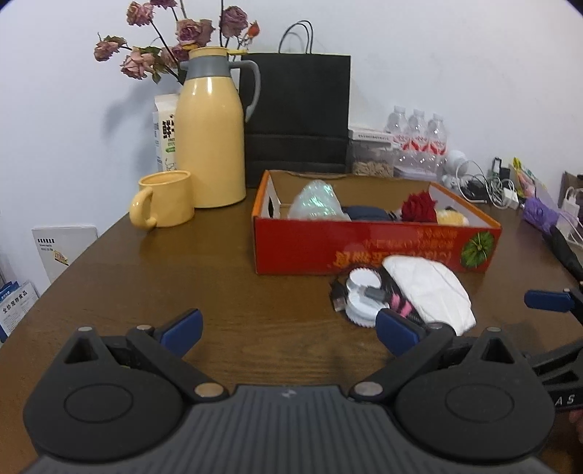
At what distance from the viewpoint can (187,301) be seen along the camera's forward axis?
0.264 metres

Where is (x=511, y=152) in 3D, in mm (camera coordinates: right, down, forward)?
(789, -324, 690)

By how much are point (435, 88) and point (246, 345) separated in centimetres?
81.6

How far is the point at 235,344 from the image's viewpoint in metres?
0.218

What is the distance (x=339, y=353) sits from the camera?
0.211 m

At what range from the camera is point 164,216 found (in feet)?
1.356

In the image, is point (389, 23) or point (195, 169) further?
point (389, 23)

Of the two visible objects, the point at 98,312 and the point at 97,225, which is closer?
the point at 98,312

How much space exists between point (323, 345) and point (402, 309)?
0.266 feet

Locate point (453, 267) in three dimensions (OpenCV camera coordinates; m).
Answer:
(0.215, 0.031, 0.311)

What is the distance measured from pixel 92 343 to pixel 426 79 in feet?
2.853

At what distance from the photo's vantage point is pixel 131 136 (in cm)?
66.5

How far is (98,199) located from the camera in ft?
2.449

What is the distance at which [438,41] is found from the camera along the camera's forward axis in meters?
0.545

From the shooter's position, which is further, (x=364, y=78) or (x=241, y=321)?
(x=364, y=78)

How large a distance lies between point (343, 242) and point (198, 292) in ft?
0.542

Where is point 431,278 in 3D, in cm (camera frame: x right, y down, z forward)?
(14.5, 3.6, 25.2)

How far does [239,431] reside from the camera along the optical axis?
0.148 feet

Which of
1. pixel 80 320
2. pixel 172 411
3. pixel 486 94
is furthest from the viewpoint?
pixel 486 94

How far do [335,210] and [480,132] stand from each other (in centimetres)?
76.4

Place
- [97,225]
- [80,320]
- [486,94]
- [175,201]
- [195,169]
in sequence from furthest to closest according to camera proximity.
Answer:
[97,225] > [486,94] > [195,169] > [175,201] > [80,320]

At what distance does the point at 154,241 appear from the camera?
15.00 inches

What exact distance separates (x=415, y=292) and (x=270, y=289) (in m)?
0.150
